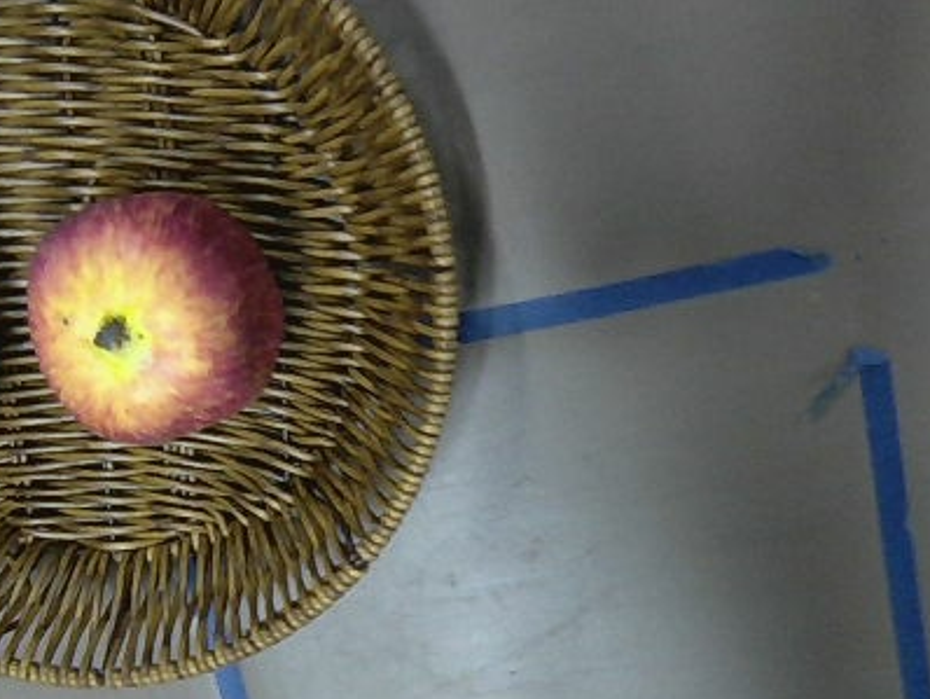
Query: Am I right that the apple at column 153, row 295 is wider than 9.2 cm? Reply YES or NO.
Result: NO
Query: At what distance from the camera does the apple at column 153, row 295 appear?
Result: About 28.4 cm
